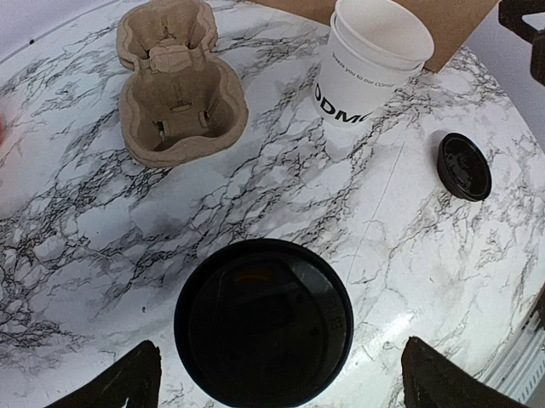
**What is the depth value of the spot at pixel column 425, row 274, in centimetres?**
Around 26.7 centimetres.

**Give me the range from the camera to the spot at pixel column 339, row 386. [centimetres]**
Roughly 22.4 centimetres.

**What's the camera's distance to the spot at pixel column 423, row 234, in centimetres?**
27.9 centimetres or so.

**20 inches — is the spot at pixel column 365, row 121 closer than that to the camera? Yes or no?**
yes

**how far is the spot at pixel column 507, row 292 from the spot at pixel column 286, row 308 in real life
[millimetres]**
About 336 millimetres, straight-line.

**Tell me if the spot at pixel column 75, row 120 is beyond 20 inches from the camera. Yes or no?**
no

